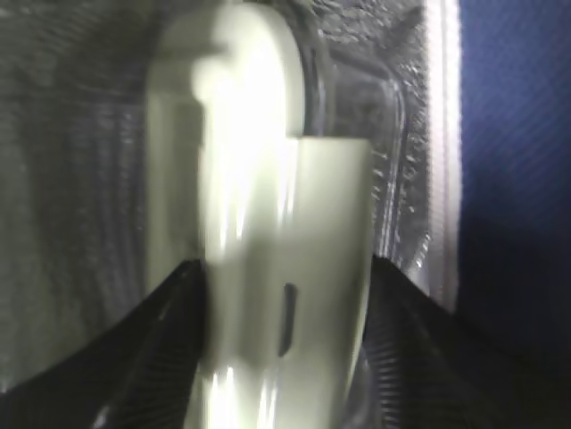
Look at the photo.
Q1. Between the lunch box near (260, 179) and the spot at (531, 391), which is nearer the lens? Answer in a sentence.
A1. The spot at (531, 391) is nearer.

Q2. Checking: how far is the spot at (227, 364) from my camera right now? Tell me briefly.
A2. About 0.105 m from the camera.

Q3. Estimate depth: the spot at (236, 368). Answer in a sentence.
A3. I'd estimate 0.104 m.

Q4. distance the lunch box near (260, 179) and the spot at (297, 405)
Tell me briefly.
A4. Roughly 0.054 m in a straight line.

